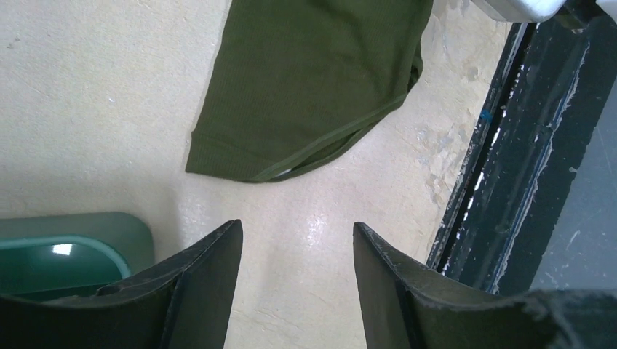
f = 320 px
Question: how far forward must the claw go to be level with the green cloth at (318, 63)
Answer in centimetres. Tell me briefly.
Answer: 15.1 centimeters more.

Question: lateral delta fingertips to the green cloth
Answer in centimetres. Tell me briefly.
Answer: Close to 1.2 centimeters right.

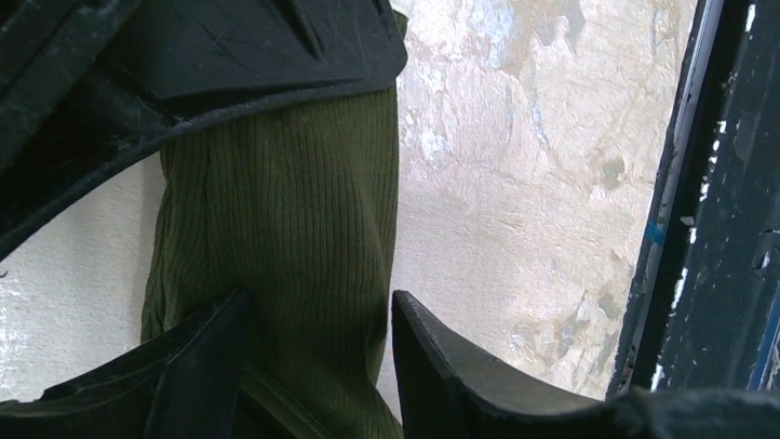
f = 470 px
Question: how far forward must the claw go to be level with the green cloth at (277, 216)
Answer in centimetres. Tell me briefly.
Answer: 0.5 centimeters more.

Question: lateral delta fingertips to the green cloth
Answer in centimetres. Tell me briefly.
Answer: Close to 1.0 centimeters left.

